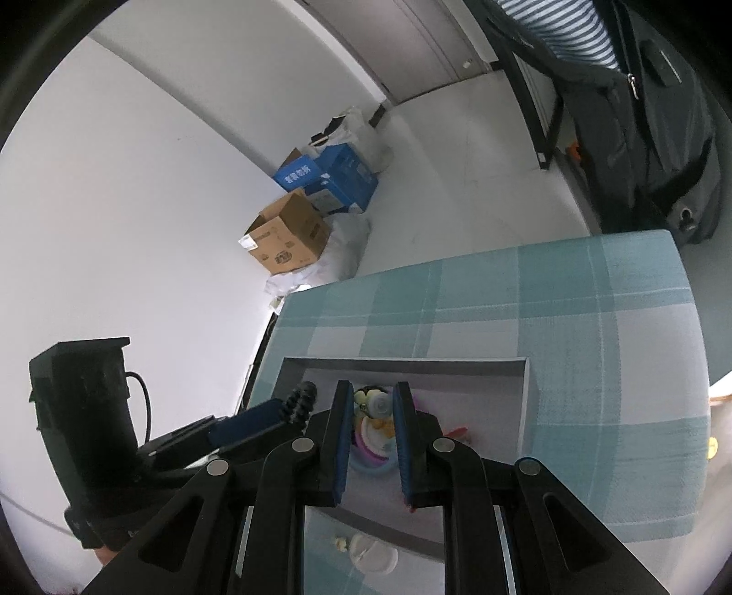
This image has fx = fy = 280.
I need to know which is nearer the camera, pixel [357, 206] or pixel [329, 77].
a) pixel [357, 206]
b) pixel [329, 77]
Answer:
a
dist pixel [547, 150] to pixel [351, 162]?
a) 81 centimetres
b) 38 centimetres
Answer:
a
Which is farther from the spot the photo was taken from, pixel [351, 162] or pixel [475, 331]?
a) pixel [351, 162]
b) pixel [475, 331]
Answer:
a
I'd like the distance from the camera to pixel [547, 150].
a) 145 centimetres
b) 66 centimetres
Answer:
b
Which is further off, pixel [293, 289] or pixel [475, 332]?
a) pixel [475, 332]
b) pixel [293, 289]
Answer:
b
